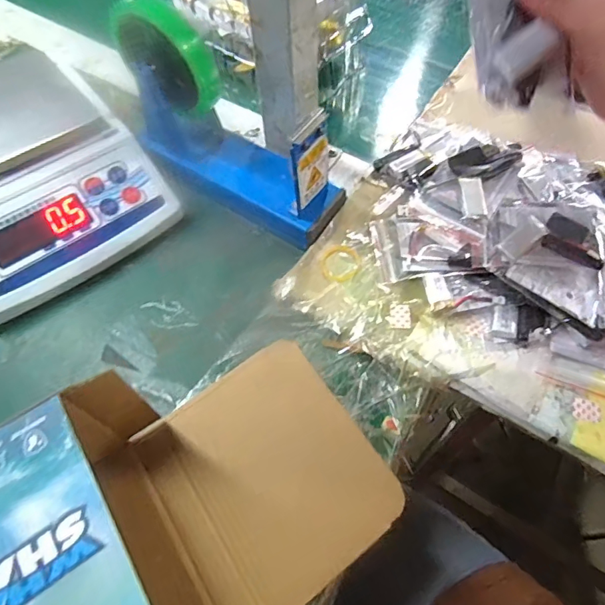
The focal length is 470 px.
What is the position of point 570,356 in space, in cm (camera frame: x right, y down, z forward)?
(20.6, 4.1, 34.5)

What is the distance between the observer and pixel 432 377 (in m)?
0.344

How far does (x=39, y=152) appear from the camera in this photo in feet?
1.295

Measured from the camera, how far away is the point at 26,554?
211 mm

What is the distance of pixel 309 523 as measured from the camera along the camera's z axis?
30.2 centimetres

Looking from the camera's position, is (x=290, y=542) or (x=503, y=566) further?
(x=503, y=566)

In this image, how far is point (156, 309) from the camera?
1.282 feet

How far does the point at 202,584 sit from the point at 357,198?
30.8 centimetres

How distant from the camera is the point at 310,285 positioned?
37.9cm

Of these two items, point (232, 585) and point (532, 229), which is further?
point (532, 229)

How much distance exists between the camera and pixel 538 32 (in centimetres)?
22.1

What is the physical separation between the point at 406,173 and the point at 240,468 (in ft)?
0.929

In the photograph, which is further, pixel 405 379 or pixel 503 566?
pixel 503 566

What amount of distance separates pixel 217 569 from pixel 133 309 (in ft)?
0.651

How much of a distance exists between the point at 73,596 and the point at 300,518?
0.136 meters

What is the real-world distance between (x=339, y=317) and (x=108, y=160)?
23.3cm

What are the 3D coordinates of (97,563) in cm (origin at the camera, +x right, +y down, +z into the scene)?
(-8.2, 10.5, 20.8)

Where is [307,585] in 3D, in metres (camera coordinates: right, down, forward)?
(0.005, 0.164, 0.289)

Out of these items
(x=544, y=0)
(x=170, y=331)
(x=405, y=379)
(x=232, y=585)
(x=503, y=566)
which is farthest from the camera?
(x=503, y=566)

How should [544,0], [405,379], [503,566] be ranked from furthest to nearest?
[503,566], [405,379], [544,0]

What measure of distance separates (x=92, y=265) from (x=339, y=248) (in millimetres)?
204

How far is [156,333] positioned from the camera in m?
0.380

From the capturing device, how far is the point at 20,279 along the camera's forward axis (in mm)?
377
